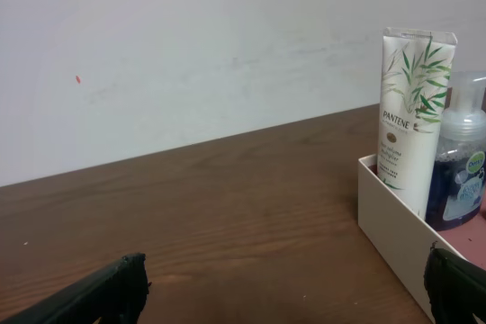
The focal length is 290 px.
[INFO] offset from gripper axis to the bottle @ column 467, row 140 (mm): right: 175, then down: 29
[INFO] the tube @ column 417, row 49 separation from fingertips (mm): 199
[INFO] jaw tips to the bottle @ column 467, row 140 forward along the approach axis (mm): 183
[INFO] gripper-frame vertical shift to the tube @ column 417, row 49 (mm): up: 52
